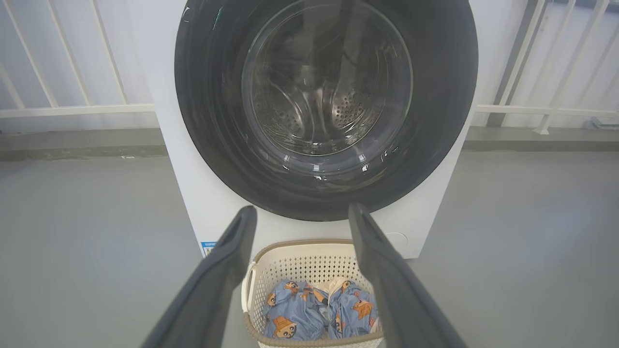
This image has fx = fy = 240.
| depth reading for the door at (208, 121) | 0.397 m |
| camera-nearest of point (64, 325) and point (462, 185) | point (64, 325) |
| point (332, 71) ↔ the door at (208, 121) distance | 0.239 m |
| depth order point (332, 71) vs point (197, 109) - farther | point (332, 71) |
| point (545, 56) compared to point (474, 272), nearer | point (474, 272) |
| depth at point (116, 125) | 1.198 m |
